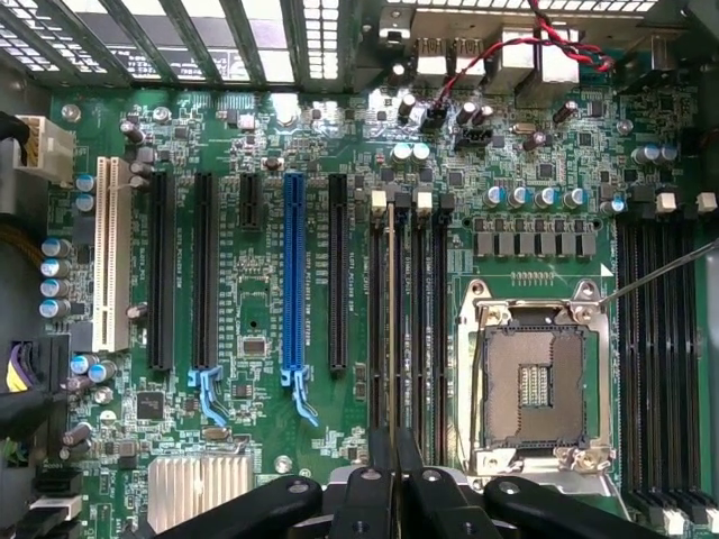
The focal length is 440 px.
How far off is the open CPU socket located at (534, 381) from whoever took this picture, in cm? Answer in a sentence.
The range from the camera to the open CPU socket located at (534, 381) is 21.5 cm.

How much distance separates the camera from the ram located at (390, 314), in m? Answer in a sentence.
The z-distance from the camera to the ram located at (390, 314) is 0.206 m.

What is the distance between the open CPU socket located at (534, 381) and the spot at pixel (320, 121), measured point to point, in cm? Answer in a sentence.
Taking depth into account, the open CPU socket located at (534, 381) and the spot at pixel (320, 121) are 16.4 cm apart.

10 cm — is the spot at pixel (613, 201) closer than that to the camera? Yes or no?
no

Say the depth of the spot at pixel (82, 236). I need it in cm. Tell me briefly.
The depth of the spot at pixel (82, 236) is 20.3 cm.

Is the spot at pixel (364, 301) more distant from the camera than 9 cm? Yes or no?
yes

